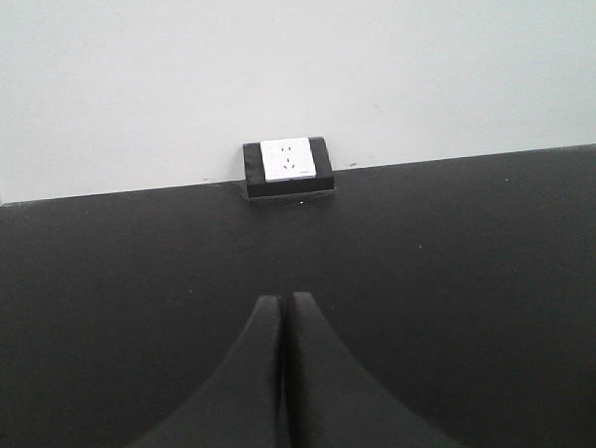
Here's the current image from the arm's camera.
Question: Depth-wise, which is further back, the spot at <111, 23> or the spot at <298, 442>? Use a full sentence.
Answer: Of the spot at <111, 23> and the spot at <298, 442>, the camera is farther from the spot at <111, 23>.

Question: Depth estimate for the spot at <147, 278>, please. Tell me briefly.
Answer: The depth of the spot at <147, 278> is 58.3 cm.

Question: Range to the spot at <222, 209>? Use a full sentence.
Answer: The estimated depth of the spot at <222, 209> from the camera is 75.2 cm.

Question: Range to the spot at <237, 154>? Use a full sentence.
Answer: Along the camera's viewing axis, the spot at <237, 154> is 84.6 cm out.

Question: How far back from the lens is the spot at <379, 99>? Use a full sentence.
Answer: The estimated depth of the spot at <379, 99> from the camera is 84.4 cm.

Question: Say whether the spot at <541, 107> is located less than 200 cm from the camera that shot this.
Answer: yep

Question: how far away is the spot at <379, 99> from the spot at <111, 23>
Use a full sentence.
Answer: The direct distance between the spot at <111, 23> and the spot at <379, 99> works out to 45.3 cm.

